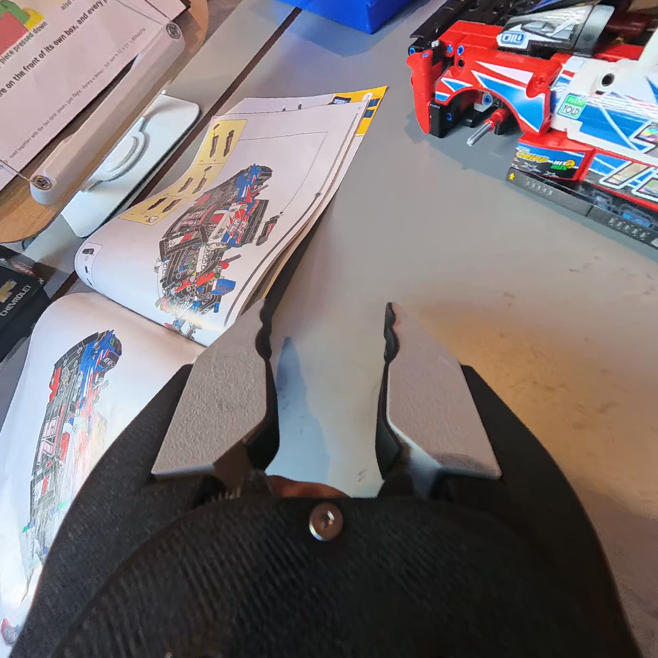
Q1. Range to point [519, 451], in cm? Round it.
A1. 7

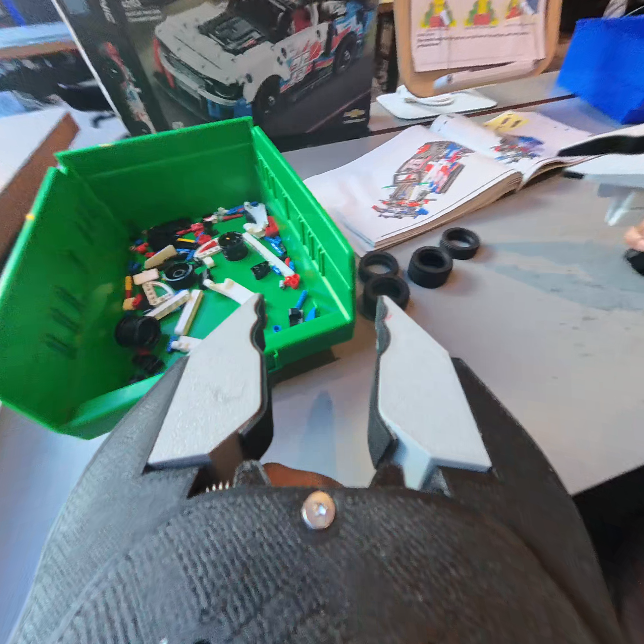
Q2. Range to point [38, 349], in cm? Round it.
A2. 17

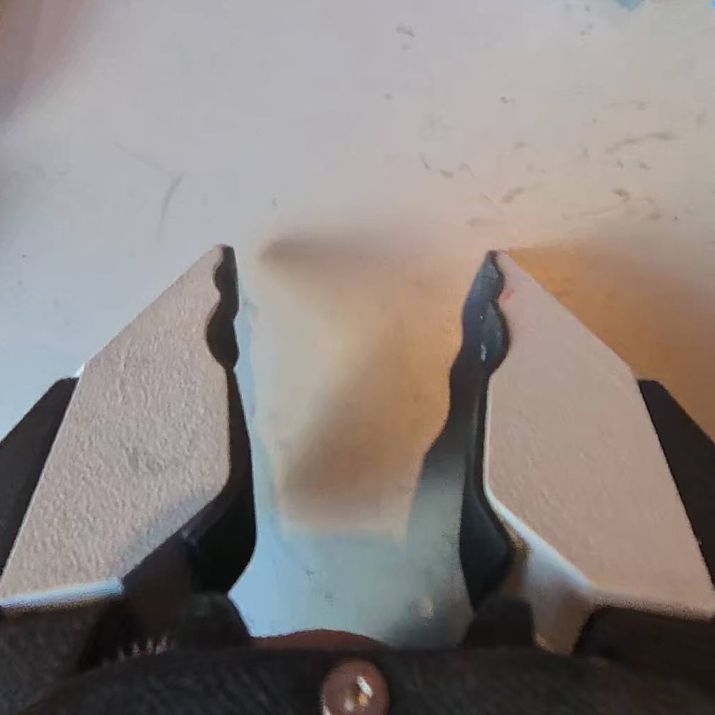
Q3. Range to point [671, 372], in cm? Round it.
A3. 14

